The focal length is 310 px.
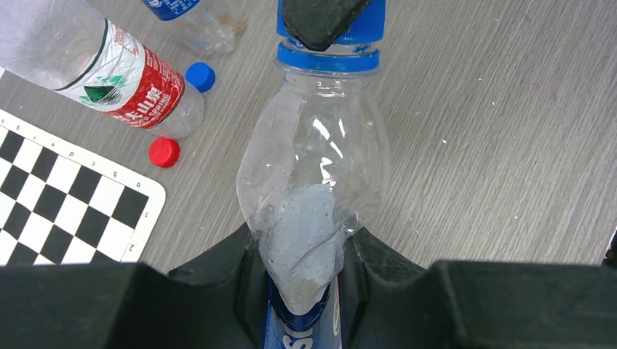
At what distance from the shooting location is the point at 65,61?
197 mm

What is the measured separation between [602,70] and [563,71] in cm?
2.5

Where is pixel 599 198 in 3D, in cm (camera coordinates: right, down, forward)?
(20.8, 1.6, 22.2)

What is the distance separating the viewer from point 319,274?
0.097 metres

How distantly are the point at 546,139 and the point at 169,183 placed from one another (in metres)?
0.341

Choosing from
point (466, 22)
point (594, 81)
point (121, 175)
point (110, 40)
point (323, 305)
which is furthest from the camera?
point (121, 175)

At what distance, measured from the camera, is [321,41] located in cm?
7.2

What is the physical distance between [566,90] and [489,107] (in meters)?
0.056

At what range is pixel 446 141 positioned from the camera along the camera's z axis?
0.259m

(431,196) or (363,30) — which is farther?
(431,196)

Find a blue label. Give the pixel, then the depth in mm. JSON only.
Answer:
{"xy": [297, 334], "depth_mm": 108}

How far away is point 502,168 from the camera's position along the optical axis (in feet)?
0.799

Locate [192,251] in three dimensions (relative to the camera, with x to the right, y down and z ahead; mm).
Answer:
(-112, 74, 303)

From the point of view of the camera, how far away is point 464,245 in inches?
9.45

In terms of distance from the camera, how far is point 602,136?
0.230 meters

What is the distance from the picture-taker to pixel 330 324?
111 millimetres

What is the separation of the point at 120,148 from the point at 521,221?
39.7cm

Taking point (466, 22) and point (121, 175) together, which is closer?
point (466, 22)
